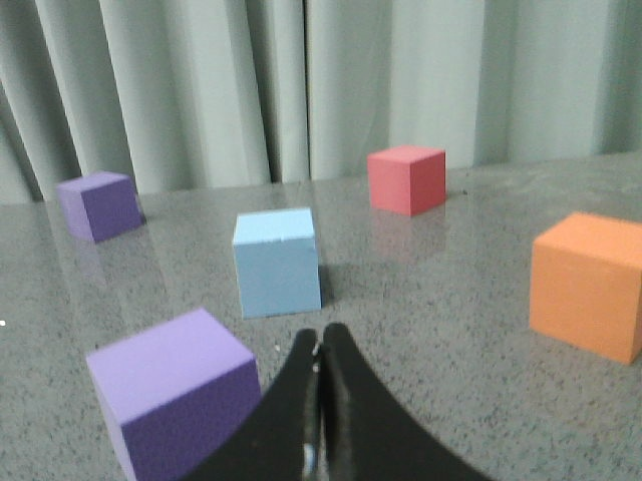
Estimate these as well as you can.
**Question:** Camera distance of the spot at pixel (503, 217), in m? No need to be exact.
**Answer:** about 0.51 metres

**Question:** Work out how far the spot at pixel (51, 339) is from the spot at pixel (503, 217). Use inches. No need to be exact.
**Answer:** about 17 inches

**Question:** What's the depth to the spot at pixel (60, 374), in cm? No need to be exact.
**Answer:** about 33 centimetres

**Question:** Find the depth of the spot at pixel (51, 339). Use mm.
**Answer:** about 371 millimetres

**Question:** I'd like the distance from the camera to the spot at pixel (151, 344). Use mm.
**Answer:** about 242 millimetres

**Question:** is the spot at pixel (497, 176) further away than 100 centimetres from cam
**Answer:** no

